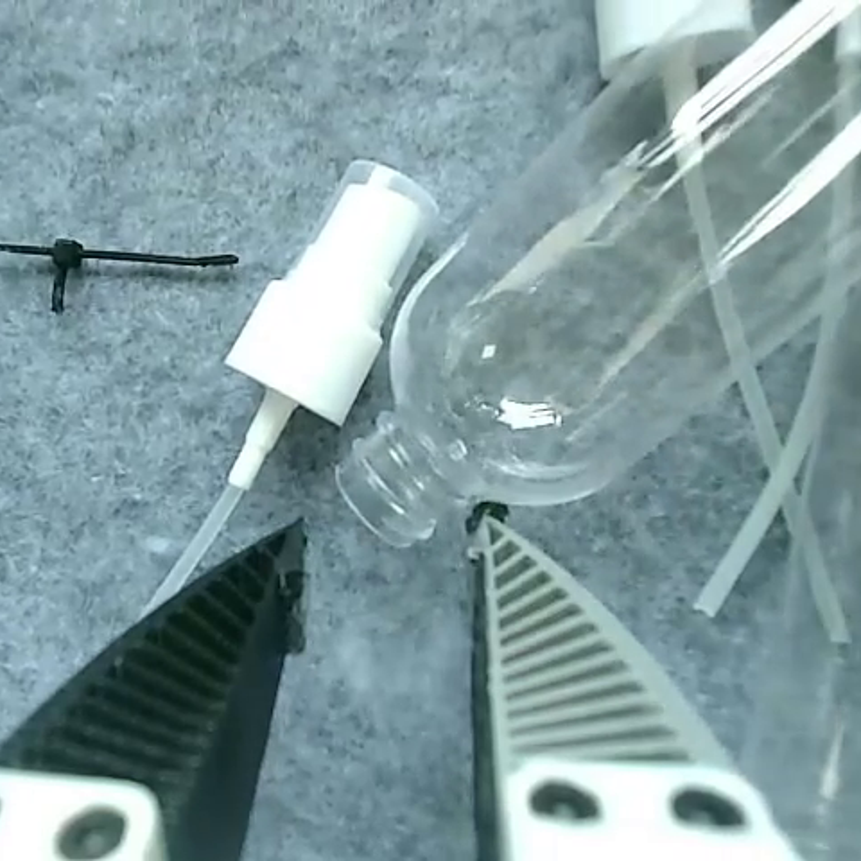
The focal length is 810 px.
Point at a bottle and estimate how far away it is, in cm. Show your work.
Location: (556, 345)
Edge pixels: (525, 172), (730, 381)
Size in the image = √((730 - 525)² + (381 - 172)²) = 293 px
True size ≈ 5.0 cm
Depth = focal length × true size / size in the image = 810 × 5.0 / 293 = 13.8 cm
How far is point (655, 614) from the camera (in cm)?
13.7
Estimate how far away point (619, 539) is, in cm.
13.9
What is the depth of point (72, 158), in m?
0.165
